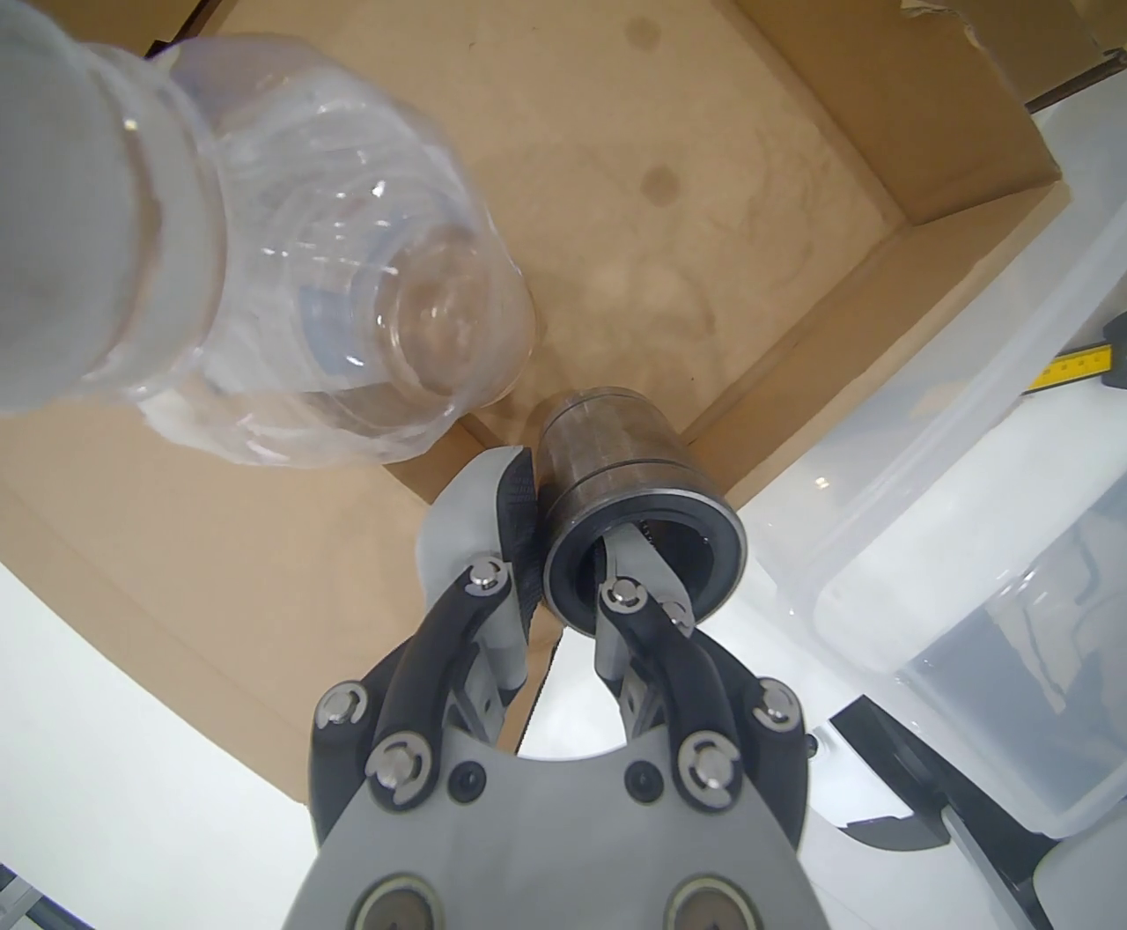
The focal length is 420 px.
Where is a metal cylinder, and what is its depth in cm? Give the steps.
Pixel: (612, 463)
Edge pixels: (542, 515), (726, 502)
Size in pixels = sqrt((726 - 542)**2 + (515 - 502)**2) = 184 px
True size ~ 5.0 cm
Distance = focal length * true size / size in pixels = 420 * 5.0 / 184 = 11.4 cm
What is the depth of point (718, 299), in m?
0.182
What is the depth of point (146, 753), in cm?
27.7
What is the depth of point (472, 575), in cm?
9.4
